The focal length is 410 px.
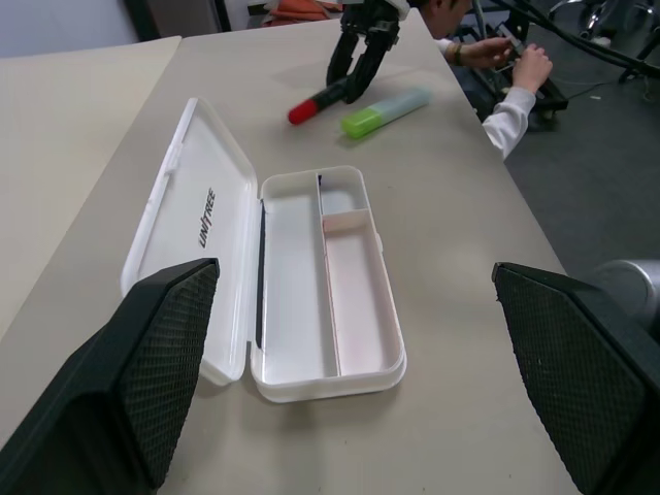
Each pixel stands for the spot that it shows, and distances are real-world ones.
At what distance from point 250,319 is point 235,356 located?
2.9cm

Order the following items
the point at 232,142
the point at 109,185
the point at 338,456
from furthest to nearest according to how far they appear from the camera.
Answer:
the point at 109,185 → the point at 232,142 → the point at 338,456

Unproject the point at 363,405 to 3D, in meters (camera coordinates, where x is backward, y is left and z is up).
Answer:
(-0.214, -0.018, -0.082)

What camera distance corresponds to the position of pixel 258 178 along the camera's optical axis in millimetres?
358

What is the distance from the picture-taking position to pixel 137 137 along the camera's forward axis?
44.0 cm

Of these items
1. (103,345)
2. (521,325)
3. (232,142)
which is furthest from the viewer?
(232,142)

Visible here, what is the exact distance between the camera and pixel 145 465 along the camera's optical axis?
64mm

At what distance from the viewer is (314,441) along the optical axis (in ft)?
0.665

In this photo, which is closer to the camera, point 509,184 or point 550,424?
point 550,424

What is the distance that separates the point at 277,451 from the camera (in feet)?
0.662

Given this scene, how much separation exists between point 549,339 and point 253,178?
0.265 metres

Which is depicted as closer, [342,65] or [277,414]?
[277,414]

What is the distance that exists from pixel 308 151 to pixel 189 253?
216 mm

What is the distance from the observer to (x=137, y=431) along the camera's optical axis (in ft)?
0.199

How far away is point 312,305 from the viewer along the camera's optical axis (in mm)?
256

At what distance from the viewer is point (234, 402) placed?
221 mm

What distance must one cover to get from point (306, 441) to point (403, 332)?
0.082m

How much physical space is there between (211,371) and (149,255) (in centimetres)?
6.6

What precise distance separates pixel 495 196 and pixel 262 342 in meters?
0.211

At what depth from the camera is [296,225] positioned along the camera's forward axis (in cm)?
31.2

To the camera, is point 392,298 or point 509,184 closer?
point 392,298

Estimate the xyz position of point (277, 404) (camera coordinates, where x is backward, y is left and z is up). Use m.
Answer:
(-0.218, 0.028, -0.083)

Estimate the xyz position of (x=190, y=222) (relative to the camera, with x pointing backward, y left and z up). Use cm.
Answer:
(-21.2, 7.2, 1.4)
